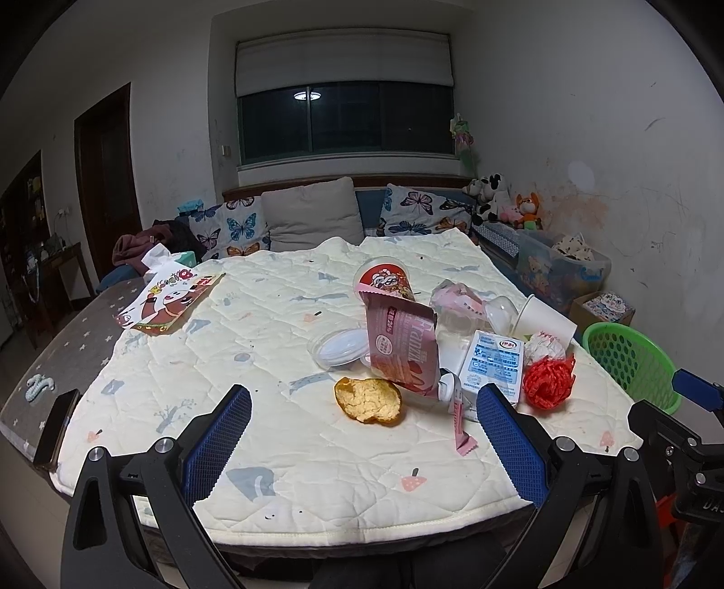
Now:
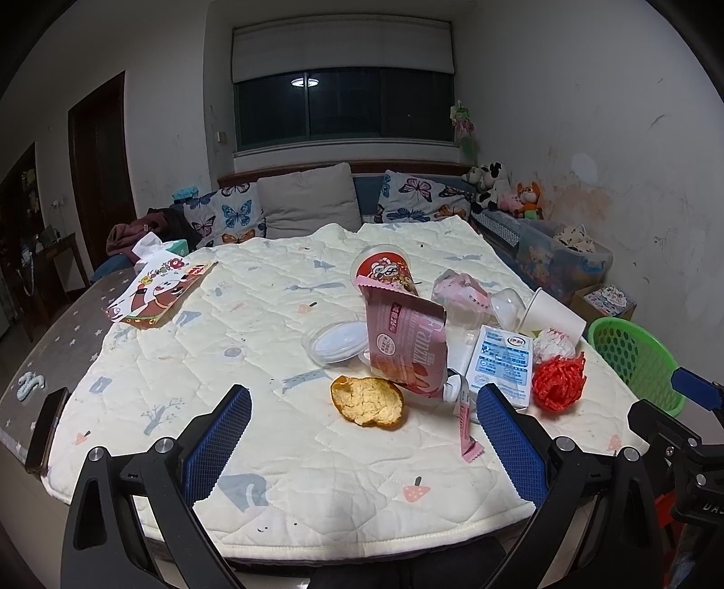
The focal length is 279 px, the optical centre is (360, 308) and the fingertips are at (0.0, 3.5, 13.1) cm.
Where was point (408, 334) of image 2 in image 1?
[403, 334]
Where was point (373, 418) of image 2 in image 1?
[374, 415]
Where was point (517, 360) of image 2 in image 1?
[508, 362]
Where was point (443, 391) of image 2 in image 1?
[437, 390]
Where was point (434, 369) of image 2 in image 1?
[427, 366]
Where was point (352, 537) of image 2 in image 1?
[354, 523]
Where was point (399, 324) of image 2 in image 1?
[395, 326]
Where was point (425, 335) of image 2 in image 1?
[417, 334]
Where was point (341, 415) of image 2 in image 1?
[344, 413]
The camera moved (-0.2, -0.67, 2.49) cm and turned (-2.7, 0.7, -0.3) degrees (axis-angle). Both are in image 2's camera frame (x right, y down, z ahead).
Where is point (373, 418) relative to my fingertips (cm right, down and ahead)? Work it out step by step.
Match in image 1: (374, 415)
Lens distortion: small
Without the rotation = (374, 415) rotated by (2.7, -0.7, 0.3) degrees = (370, 400)
Disparity in y = 400 - 418 = -18 px
Pixels from centre = 400 - 308 = 92 px
Depth = (focal length * move down - pixels from centre * move ahead) / disparity = (279 * (-0.67) - 92 * 2.49) / (-18) = (-186.93 - 229.08) / (-18) = -416.01 / (-18) = 23.1 cm
Right of the camera ≈ 1.2 cm
Down from the camera ≈ 9.6 cm
Offset = (right, down, depth) - fingertips = (1.2, 9.6, 23.1) - (0.0, 3.5, 13.1) = (1.2, 6.1, 10.0) cm
Would the fingertips close on that exact spot? no
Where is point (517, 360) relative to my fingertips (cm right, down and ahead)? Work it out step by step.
Match in image 1: (508, 362)
Lens distortion: too large to triangulate
Estimated depth ≈ 24.1 cm
Right of the camera ≈ 15.6 cm
Down from the camera ≈ 5.1 cm
Offset = (right, down, depth) - fingertips = (15.6, 5.1, 24.1) - (0.0, 3.5, 13.1) = (15.6, 1.6, 11.0) cm
Would the fingertips close on that exact spot? no
